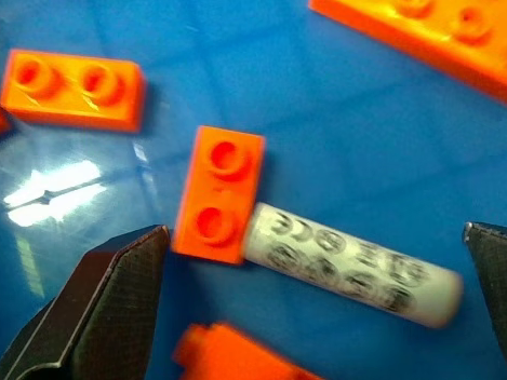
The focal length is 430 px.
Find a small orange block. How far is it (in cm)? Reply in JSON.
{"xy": [218, 193], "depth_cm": 10.2}
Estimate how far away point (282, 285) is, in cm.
10.5
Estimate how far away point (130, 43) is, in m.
0.114
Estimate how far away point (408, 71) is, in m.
0.115
